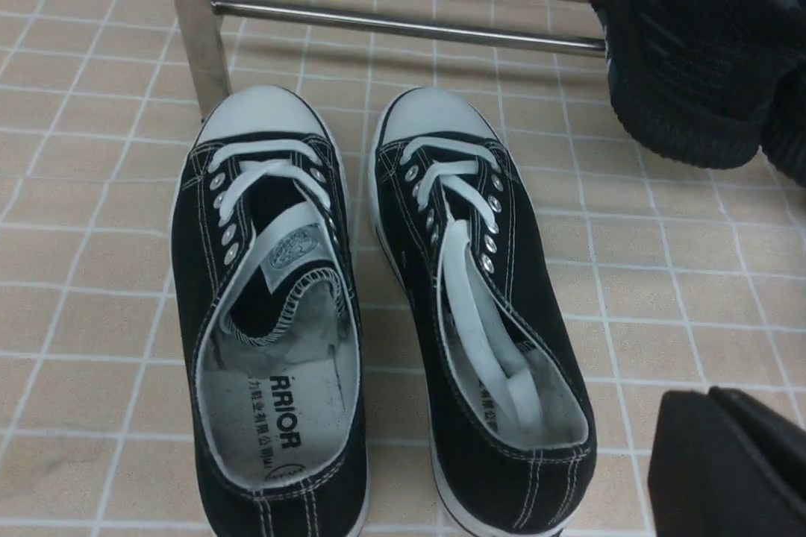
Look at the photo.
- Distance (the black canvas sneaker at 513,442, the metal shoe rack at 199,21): 28.2 cm.
